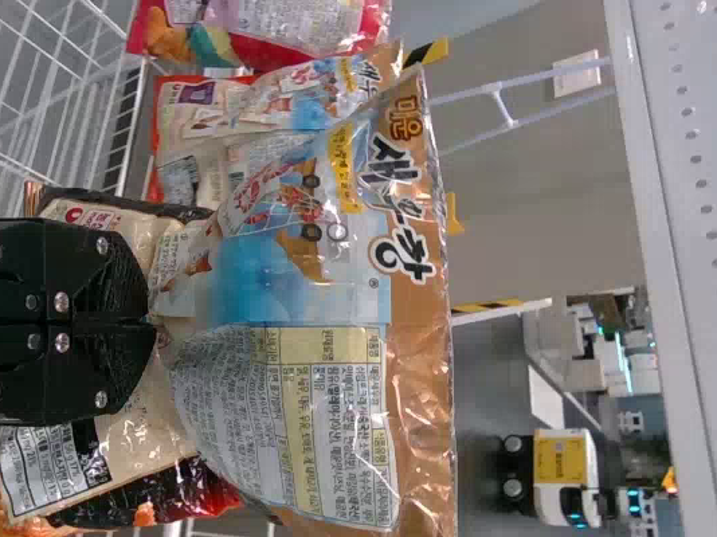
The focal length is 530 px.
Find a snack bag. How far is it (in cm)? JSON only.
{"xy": [258, 34], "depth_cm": 43.9}
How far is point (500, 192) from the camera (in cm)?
152.8
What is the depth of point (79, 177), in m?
0.694
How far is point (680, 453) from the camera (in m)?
0.255
